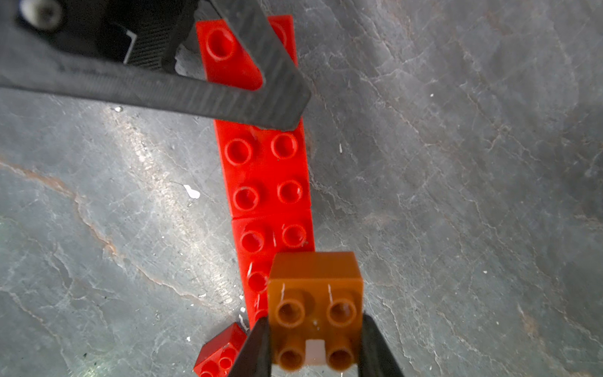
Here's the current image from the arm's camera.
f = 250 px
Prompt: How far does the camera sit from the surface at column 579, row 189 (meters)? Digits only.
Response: 0.186

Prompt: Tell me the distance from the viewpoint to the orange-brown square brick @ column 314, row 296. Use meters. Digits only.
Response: 0.083

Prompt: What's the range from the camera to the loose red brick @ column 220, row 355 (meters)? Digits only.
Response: 0.176

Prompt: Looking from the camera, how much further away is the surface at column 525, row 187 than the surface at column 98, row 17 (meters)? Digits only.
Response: 0.113

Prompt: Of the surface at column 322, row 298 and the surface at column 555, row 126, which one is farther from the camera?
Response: surface at column 555, row 126

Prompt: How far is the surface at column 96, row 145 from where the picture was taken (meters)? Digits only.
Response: 0.168

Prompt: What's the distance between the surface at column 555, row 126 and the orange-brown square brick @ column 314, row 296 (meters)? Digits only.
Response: 0.221

